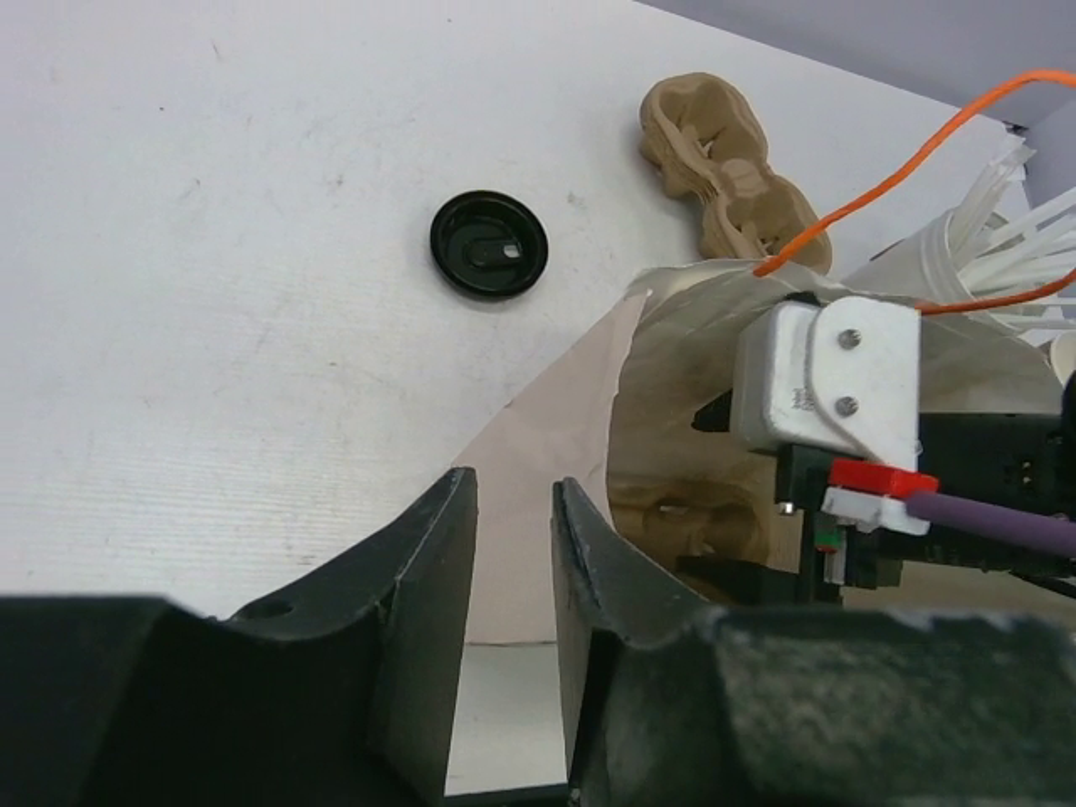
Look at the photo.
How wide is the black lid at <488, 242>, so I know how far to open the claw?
9.0 cm.
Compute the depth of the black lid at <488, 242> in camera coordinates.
51.4 cm.
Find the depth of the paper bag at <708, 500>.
45.9 cm.
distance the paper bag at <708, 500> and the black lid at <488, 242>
25.4 cm.
